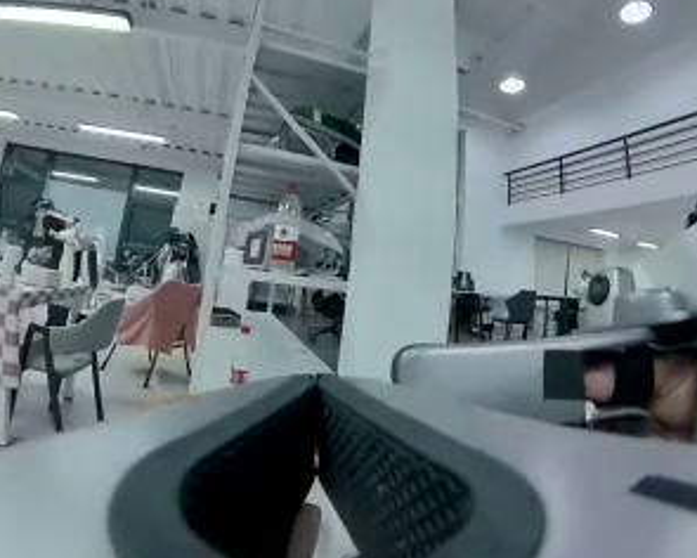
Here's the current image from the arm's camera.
Taking depth into account, the spot at (334, 327) and the spot at (8, 112) are 5.16 m apart.
Along the camera's viewing axis, the spot at (334, 327) is 4.49 m out.
The distance separating the spot at (133, 112) and the spot at (556, 143) is roughly 7.65 m.
The spot at (133, 112) has a depth from the camera of 3.62 m.
From the camera's viewpoint, the farther of the spot at (8, 112) and the spot at (369, 69) is the spot at (8, 112).
Relative to the camera, the spot at (237, 178) sits at a depth of 1.50 m.
From the viewpoint of this photo, the spot at (556, 143) is 6.47 m away.
